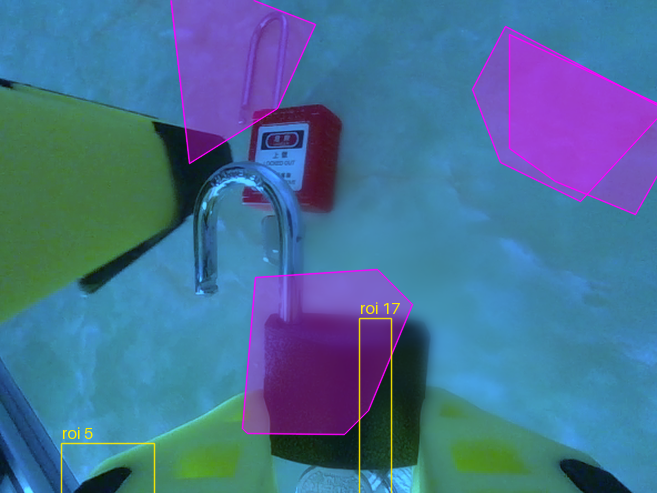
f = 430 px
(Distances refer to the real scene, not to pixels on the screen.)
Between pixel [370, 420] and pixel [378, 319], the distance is 0.8 inches.
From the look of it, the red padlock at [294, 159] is 7.5 inches from the camera.
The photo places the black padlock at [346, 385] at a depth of 3.2 inches.
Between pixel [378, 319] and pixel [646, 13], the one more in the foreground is pixel [378, 319].
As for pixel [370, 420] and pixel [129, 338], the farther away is pixel [129, 338].
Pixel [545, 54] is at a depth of 6.5 inches.
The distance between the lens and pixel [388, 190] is 7.5 inches.
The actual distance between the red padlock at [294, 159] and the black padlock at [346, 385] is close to 5.1 inches.
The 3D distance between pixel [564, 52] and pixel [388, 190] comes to 3.3 inches.
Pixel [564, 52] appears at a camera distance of 6.3 inches.
